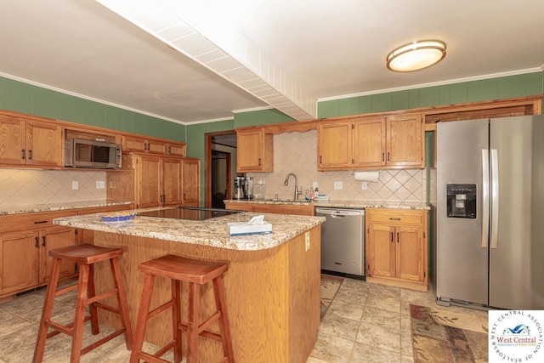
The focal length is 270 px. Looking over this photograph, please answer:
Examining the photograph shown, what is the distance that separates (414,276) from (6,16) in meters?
4.42

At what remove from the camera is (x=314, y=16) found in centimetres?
202

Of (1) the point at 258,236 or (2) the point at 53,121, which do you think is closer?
(1) the point at 258,236

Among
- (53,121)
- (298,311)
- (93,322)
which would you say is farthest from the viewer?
(53,121)

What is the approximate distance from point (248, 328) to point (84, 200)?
3.50 metres

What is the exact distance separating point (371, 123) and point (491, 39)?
1.43 meters

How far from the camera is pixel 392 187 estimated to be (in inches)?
145

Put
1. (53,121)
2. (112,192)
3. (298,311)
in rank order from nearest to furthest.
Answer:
1. (298,311)
2. (53,121)
3. (112,192)

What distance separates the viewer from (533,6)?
6.31ft

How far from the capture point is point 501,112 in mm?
3178

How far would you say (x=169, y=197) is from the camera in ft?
14.8

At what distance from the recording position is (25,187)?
329cm

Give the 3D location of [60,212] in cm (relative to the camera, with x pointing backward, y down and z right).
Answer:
(-309, 37, -246)

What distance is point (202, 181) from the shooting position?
5219 mm

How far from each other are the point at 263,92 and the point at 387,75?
1.52m

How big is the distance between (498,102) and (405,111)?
3.10 feet

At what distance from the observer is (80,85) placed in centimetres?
338

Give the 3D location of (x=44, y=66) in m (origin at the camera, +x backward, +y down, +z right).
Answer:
(-2.85, -1.23, -2.44)

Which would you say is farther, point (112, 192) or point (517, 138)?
point (112, 192)

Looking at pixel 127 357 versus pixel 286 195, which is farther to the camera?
pixel 286 195

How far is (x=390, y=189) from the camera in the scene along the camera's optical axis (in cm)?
369

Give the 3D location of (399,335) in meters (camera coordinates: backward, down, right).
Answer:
(-2.15, 1.25, 1.03)

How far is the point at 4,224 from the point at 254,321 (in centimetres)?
282
